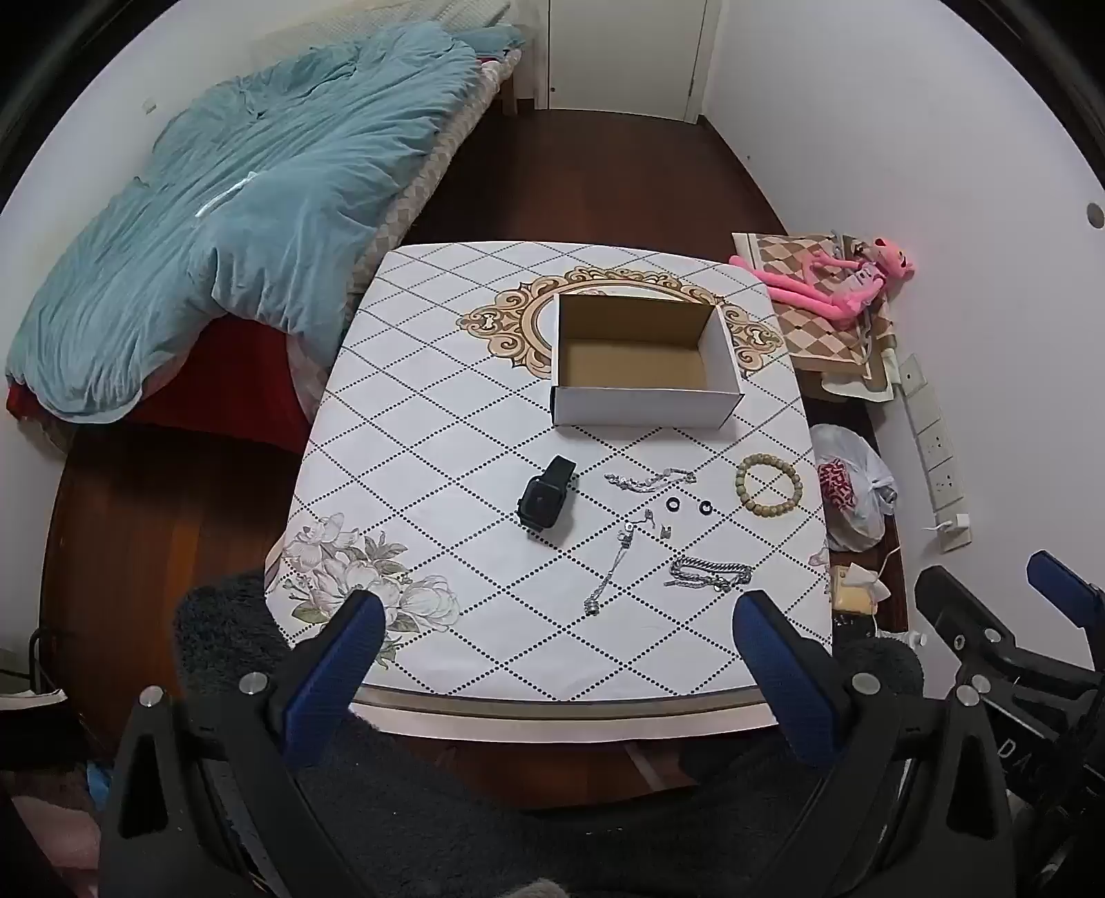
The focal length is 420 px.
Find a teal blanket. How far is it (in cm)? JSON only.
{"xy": [259, 201], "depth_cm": 37.5}
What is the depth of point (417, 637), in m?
0.35
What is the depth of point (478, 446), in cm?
42.3
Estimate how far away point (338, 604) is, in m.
0.35
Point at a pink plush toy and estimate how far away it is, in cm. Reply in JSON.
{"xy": [884, 263], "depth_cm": 67.4}
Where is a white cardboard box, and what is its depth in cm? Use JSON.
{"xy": [630, 360], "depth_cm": 46.9}
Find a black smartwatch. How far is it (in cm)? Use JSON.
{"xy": [543, 500], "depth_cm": 35.2}
